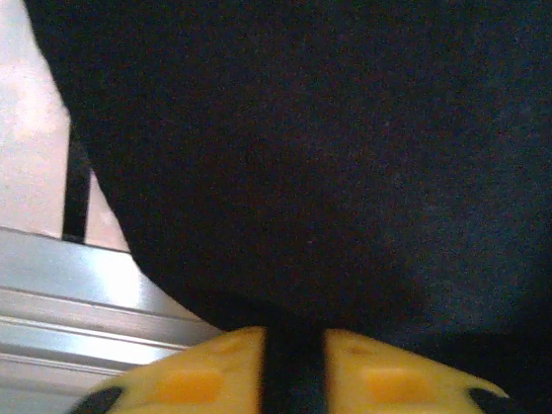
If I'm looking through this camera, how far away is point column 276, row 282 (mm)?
79 millimeters.
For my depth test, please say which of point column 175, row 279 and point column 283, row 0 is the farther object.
Point column 175, row 279.
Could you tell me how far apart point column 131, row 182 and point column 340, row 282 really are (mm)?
45 millimeters.
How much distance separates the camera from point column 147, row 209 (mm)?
77 millimeters.
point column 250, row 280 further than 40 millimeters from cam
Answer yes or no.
Yes.
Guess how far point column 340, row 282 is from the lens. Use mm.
79 millimeters.
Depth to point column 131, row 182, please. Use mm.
75 millimeters.
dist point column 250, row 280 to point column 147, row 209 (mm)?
24 millimeters.
